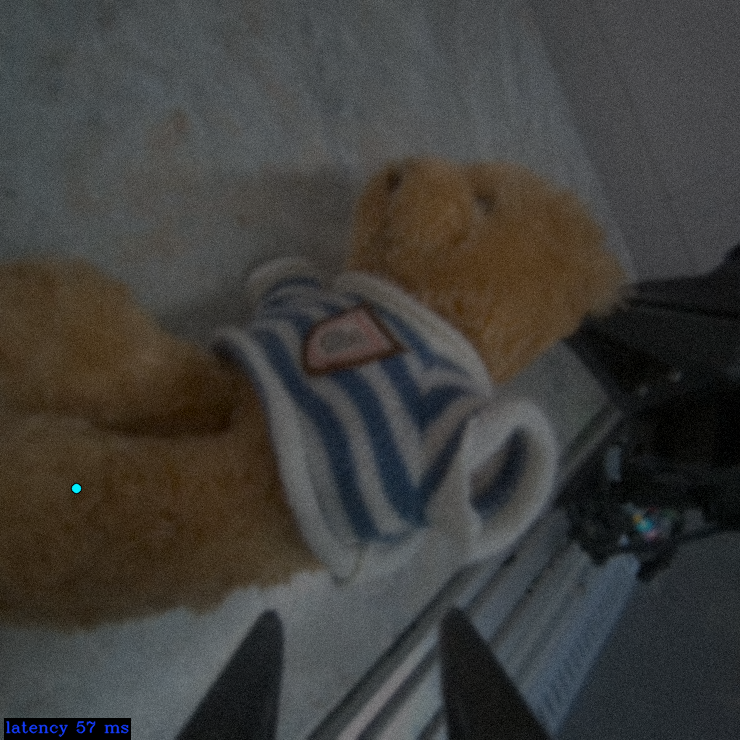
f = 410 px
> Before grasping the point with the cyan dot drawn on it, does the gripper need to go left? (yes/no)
yes
